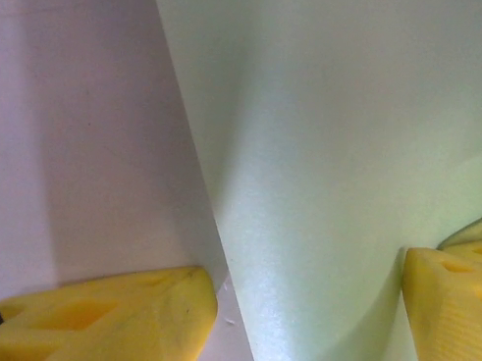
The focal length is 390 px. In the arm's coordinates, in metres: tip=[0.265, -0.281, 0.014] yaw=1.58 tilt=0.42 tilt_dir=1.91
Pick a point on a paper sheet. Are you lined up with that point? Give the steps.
Paper sheet: pixel (341, 25)
Going straight down, the gripper lands at: (290, 268)
Offset right in the picture ~ 0.011 m
Offset up in the picture ~ 0.057 m
Picture right, in the arm's axes = (cos(yaw), sin(yaw)) = (cos(1.58), sin(1.58)) = (-0.009, 1.000)
Picture up, in the arm's axes = (-sin(yaw), cos(yaw)) = (-1.000, -0.009)
Move = offset right * picture right + offset up * picture up = 0.011 * (-0.009, 1.000) + 0.057 * (-1.000, -0.009) = (-0.057, 0.010) m
Target = tip + move = (0.265, -0.281) + (-0.057, 0.010) = (0.208, -0.271) m
Distance to move = sqrt((-0.057)**2 + 0.010**2) = 0.058 m
Lined up (within 0.02 m)? 0.058 >= 0.02, so no
